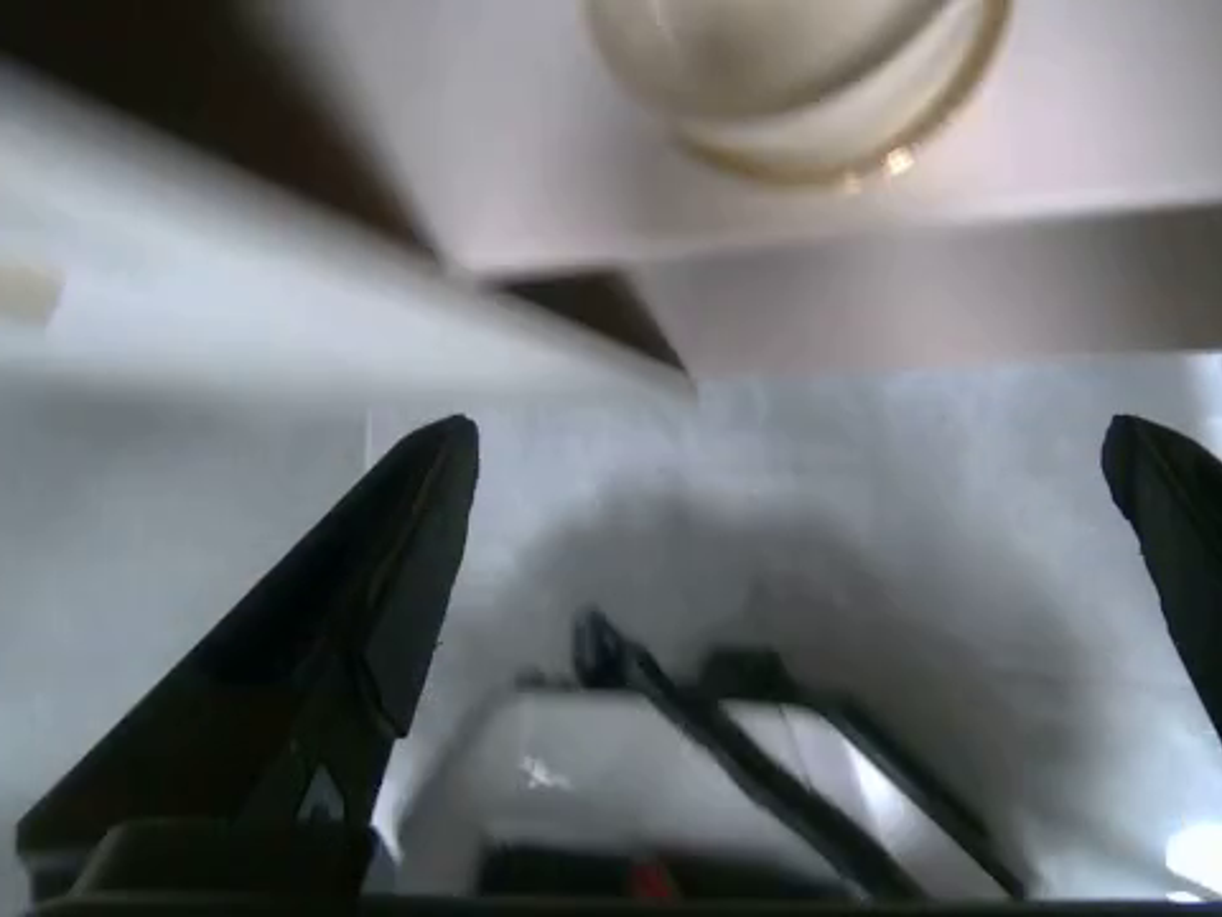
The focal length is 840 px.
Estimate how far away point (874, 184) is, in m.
0.306
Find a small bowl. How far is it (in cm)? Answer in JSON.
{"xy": [803, 87], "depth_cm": 29.7}
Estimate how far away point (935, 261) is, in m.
0.549
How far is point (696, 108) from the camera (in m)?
0.313
